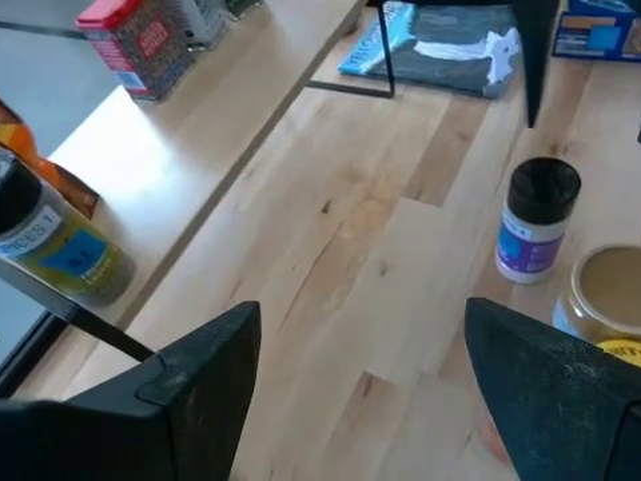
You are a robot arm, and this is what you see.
Would it be wrong to say the gripper is to the right of the black lid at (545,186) in the wrist camera image? yes
If a printed copy of the photo were rotated by 180 degrees once, where would the black lid be, right or left? left
